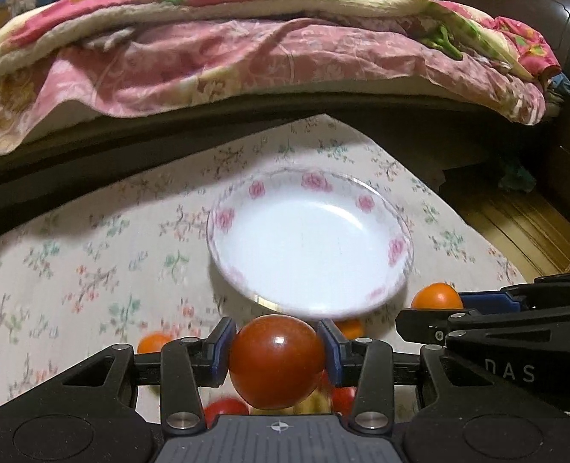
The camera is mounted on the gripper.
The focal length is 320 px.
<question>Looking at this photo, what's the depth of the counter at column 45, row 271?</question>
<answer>About 24.6 centimetres</answer>
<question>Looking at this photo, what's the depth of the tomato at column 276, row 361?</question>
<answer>About 11.3 centimetres</answer>
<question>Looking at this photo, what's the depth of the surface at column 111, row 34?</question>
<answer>About 25.5 centimetres</answer>
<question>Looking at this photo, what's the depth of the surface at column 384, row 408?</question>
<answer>About 6.2 centimetres</answer>
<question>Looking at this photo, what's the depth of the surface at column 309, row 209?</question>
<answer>About 33.4 centimetres</answer>
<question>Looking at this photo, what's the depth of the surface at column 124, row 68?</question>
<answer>About 27.8 centimetres</answer>
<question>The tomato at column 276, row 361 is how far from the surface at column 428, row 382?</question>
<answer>About 5.8 centimetres</answer>
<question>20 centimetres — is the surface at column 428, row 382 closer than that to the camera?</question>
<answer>Yes</answer>
